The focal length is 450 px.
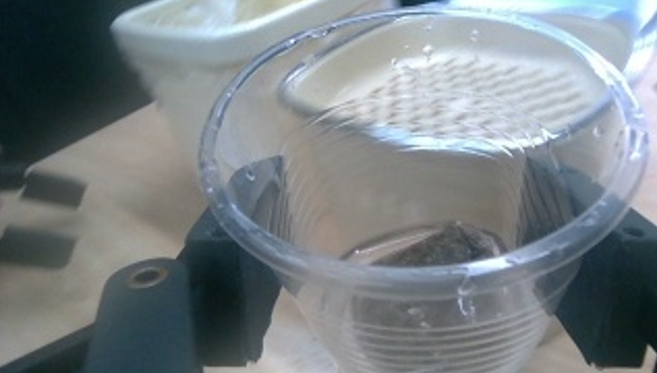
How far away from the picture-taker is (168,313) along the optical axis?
6.4 centimetres

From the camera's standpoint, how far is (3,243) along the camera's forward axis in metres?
0.294

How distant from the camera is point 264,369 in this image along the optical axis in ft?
0.796

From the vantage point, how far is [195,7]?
357 mm

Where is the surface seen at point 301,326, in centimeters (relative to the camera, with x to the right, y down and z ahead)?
(-1.5, 7.9, 26.0)

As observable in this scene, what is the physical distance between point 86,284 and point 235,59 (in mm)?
207

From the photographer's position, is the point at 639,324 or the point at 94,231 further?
the point at 94,231

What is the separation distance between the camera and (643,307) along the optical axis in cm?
7.2

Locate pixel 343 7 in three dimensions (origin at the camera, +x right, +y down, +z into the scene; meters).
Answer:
(0.009, -0.111, 0.272)

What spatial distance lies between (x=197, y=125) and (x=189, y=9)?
10.3 cm

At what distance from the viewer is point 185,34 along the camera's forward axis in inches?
10.10

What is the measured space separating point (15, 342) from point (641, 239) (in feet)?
1.167

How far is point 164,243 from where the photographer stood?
1.163ft

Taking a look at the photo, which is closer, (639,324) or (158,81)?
(639,324)

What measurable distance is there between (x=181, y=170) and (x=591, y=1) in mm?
1679

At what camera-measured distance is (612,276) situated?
0.071 meters
